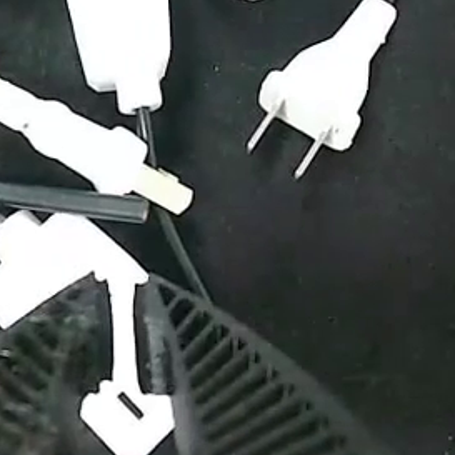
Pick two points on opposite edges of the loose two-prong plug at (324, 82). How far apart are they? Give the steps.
True size ≈ 2.0 cm
Edge pixels: (282, 68), (366, 96)
Size in the image = sqrt((366 - 282)^2 + (96 - 68)^2) = 89 px
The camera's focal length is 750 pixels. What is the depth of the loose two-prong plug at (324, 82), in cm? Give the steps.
Depth = focal length * true size / size in the image = 750 * 2.0 / 89 = 16.9 cm
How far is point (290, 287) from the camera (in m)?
0.181
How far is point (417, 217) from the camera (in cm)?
18.7
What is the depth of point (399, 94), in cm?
19.0
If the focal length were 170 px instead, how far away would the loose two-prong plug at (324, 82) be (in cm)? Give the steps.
Depth = focal length * true size / size in the image = 170 * 2.0 / 89 = 3.8 cm
